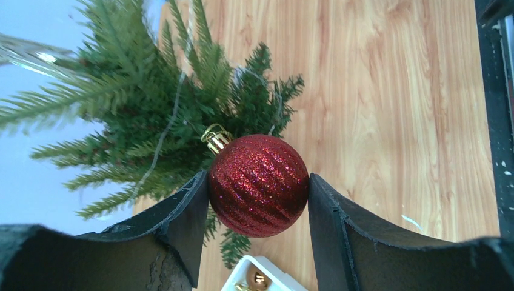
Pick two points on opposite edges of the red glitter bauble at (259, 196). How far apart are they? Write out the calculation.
Real size ~ 5.5 cm
Opposite edges: (259, 134), (259, 237)
Apparent size = 237 - 134 = 103 px
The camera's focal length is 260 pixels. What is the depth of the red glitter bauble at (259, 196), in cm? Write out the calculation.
Distance = focal length * real size / apparent size = 260 * 5.5 / 103 = 13.9 cm
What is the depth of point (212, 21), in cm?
65.1
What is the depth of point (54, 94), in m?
0.118
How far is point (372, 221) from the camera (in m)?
0.084
